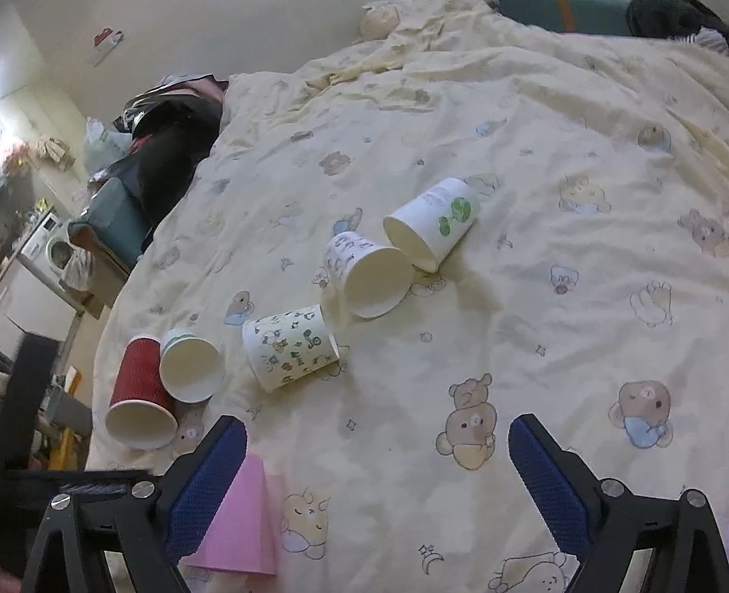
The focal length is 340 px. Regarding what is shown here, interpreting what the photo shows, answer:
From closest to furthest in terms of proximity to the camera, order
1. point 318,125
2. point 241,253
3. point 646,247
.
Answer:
point 646,247, point 241,253, point 318,125

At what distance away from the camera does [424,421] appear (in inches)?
9.25

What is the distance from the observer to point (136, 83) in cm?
113.8

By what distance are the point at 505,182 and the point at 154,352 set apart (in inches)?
18.03

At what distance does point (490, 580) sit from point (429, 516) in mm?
62

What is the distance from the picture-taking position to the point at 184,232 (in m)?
0.533

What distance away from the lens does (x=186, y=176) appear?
2.926 ft

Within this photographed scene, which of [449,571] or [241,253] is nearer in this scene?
[449,571]

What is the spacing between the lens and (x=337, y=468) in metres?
0.233

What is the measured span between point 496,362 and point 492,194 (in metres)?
0.198

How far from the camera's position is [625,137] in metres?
0.314

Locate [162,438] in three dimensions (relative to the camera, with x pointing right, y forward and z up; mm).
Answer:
(-230, 306, -154)

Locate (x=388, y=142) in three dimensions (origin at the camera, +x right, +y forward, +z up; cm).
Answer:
(3.6, 51.0, 25.1)

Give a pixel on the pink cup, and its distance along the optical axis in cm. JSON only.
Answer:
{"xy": [237, 525], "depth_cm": 18.6}

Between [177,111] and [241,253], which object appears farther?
[177,111]

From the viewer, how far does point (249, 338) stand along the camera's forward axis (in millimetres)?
271

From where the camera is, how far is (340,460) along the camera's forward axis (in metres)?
0.237

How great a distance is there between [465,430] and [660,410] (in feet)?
0.482
